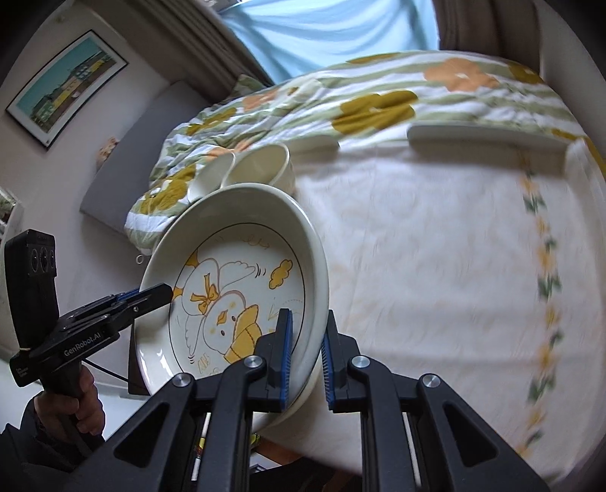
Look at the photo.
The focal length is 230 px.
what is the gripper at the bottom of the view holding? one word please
plate
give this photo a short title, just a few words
gripping a cartoon bird plate
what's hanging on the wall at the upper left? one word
picture
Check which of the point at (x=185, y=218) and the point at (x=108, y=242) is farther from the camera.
the point at (x=108, y=242)
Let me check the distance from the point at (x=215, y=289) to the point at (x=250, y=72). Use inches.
60.9 inches
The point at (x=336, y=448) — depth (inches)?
6.1 inches
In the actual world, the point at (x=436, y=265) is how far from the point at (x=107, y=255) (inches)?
52.0 inches
